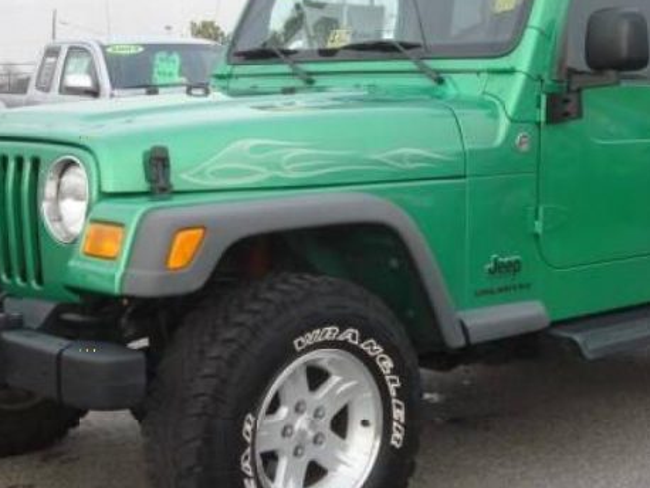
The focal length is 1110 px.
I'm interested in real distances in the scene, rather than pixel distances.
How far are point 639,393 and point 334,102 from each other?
251 cm

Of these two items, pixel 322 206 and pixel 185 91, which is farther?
pixel 185 91

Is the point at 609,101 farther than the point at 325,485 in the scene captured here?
Yes

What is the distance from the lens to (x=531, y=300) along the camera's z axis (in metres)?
3.82

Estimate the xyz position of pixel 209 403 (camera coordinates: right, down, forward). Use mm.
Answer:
(-304, 420, 2923)

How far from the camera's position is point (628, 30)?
3639mm

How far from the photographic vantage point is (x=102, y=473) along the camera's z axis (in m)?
4.12

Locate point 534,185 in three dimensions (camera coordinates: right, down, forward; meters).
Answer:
(0.71, -0.20, 3.77)

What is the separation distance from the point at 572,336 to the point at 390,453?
97cm

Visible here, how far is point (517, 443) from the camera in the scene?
14.8ft

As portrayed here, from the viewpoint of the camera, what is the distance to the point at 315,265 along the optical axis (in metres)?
3.54

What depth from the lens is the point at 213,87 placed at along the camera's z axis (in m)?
4.61

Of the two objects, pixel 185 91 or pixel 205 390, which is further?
pixel 185 91

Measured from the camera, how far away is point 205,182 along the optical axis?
9.85 ft

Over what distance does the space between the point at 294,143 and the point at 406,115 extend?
46cm

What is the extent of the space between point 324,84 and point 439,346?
1.12 metres

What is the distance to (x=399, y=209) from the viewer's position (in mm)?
3331

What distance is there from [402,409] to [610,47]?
4.59ft

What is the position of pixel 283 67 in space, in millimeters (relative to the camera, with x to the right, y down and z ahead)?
(-163, -691, 4379)

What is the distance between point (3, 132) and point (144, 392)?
975 mm

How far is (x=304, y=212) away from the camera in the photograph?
10.1 feet
